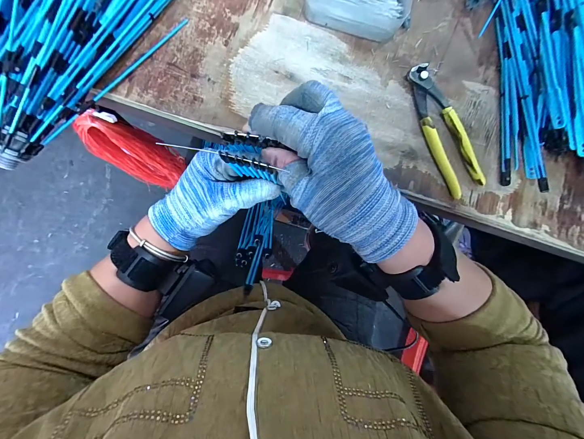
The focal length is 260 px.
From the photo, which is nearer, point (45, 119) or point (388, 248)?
point (388, 248)

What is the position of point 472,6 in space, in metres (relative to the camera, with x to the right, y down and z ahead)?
(0.245, -0.288, 0.351)

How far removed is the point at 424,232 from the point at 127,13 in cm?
35.0

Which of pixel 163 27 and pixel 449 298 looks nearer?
pixel 449 298

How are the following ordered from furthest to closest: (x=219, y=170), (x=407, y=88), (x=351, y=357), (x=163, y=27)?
(x=407, y=88), (x=163, y=27), (x=219, y=170), (x=351, y=357)

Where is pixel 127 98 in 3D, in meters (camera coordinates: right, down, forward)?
(-0.175, -0.129, 0.277)

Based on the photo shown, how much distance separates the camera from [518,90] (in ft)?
1.103

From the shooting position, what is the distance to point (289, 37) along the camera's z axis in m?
0.311

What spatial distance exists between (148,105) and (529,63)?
18.43 inches

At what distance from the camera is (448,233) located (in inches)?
38.09

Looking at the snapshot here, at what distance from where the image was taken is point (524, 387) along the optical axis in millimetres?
180

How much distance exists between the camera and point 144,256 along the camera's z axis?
0.781 ft

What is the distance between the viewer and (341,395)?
0.550 feet

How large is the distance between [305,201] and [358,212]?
0.037 m

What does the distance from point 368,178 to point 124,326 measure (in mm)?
251

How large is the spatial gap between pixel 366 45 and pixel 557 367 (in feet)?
1.204

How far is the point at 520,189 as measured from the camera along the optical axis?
0.342 meters

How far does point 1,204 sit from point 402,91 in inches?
53.93

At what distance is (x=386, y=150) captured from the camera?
12.65 inches

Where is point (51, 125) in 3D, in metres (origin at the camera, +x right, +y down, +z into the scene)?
(-0.230, -0.090, 0.248)

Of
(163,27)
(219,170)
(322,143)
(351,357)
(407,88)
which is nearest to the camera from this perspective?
(322,143)

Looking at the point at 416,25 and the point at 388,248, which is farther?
the point at 416,25

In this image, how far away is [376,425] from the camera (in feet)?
0.513
